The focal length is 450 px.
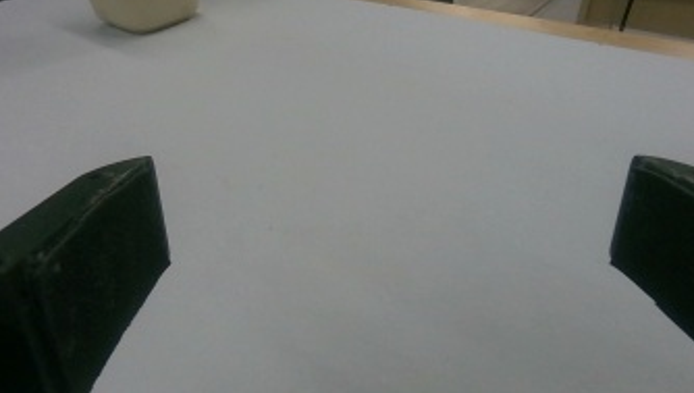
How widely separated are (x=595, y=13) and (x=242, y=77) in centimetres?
146.8

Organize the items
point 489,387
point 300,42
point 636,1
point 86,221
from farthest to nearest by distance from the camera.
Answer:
point 636,1, point 300,42, point 489,387, point 86,221

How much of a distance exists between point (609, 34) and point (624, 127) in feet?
0.724

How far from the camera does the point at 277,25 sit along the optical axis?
42.3cm

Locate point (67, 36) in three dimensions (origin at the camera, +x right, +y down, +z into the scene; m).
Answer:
(-0.263, -0.151, 0.423)

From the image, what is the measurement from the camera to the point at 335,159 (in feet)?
0.814

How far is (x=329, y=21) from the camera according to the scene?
42.5 cm

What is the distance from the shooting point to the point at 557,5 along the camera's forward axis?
262.5cm

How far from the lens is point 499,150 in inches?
9.72

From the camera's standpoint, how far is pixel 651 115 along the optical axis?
266 millimetres

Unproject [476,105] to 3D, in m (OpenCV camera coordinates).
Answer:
(0.084, -0.059, 0.288)

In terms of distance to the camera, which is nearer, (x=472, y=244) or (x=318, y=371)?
(x=318, y=371)

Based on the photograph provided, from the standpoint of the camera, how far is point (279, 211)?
218mm

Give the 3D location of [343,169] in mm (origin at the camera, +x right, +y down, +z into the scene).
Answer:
(-2, -14, 241)

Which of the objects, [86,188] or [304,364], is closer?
[86,188]

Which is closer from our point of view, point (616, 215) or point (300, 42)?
point (616, 215)

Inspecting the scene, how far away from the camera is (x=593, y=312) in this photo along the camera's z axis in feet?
0.536

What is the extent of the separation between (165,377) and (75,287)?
4.17 inches

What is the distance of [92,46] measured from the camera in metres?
0.398

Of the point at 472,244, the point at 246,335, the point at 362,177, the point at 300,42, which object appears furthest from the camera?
the point at 300,42

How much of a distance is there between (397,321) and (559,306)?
60mm

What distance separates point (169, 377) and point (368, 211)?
0.107 metres

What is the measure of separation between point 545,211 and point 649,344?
0.231ft
